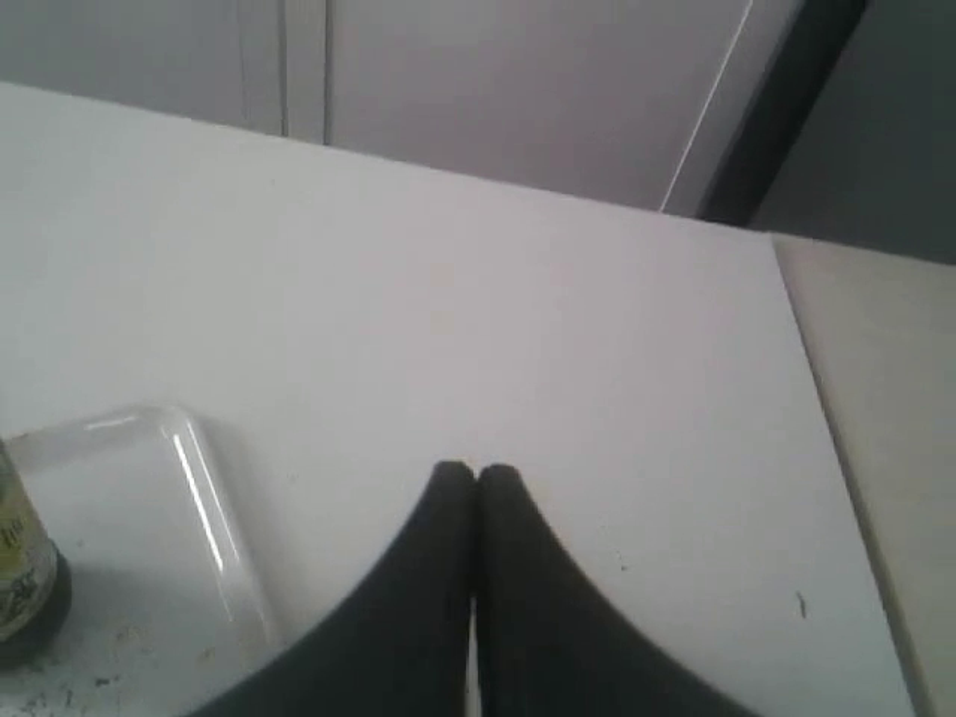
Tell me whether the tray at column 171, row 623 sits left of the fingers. yes
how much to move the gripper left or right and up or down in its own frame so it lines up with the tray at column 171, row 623 left by 14.5 cm, down by 18.8 cm
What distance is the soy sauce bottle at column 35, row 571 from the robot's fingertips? 27.1 cm
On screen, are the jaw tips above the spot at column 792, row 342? no
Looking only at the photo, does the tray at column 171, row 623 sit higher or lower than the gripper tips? lower
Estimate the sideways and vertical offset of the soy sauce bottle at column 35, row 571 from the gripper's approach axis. left by 18.1 cm, down by 13.0 cm
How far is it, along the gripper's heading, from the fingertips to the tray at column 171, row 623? 18.8 cm
